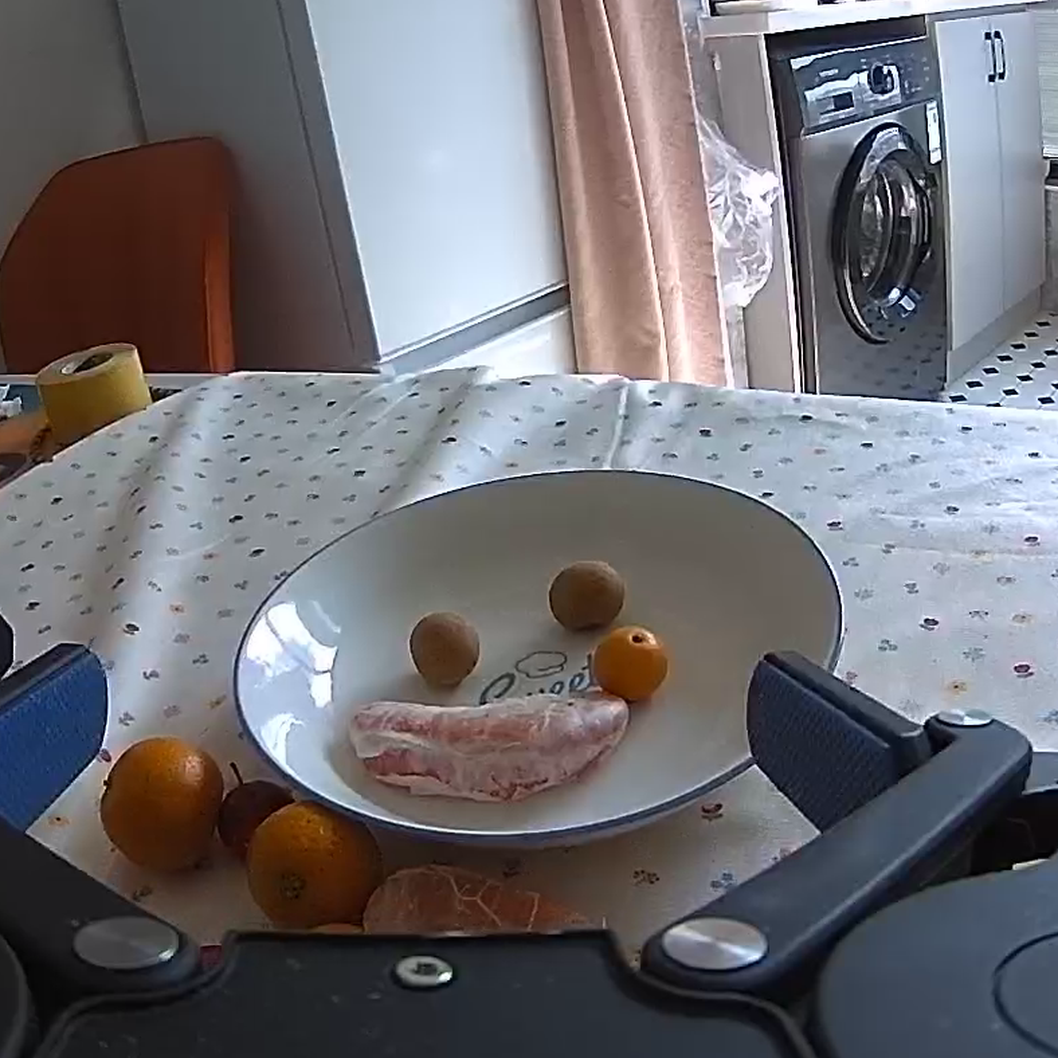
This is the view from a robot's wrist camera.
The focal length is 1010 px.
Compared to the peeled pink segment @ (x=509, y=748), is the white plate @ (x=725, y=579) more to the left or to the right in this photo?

Right

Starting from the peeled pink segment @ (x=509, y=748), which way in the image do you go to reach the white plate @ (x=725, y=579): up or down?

Up

